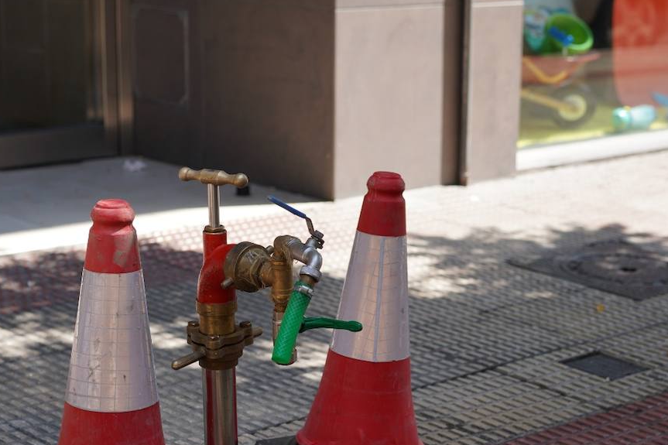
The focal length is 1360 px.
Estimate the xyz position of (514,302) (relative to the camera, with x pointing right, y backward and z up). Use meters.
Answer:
(0.89, -6.69, -0.40)

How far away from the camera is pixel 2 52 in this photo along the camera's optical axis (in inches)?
385

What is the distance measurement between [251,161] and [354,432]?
16.4 ft

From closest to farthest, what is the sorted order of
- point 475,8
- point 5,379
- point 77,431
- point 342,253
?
point 77,431, point 5,379, point 342,253, point 475,8

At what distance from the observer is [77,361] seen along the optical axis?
396 centimetres

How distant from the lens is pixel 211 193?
4.06 meters

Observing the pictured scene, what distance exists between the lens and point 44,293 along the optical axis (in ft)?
22.0

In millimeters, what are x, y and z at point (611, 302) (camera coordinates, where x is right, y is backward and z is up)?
(1385, -6755, -398)

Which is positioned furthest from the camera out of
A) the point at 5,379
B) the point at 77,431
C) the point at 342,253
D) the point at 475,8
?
the point at 475,8

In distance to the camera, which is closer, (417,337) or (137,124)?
(417,337)

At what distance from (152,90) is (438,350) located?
4.45 meters

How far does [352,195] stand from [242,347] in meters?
4.73

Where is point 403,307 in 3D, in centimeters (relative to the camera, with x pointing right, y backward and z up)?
(22, -439, -27)

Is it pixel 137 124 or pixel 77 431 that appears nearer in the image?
pixel 77 431

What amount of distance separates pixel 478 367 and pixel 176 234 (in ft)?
8.80

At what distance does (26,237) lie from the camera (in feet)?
25.4

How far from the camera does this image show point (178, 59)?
951cm

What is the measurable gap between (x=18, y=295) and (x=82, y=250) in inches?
34.4

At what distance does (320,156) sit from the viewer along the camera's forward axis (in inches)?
344

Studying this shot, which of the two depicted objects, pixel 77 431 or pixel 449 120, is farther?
pixel 449 120

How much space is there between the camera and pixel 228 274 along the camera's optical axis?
157 inches

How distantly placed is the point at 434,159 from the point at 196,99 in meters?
1.69

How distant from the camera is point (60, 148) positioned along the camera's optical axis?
9.82 meters
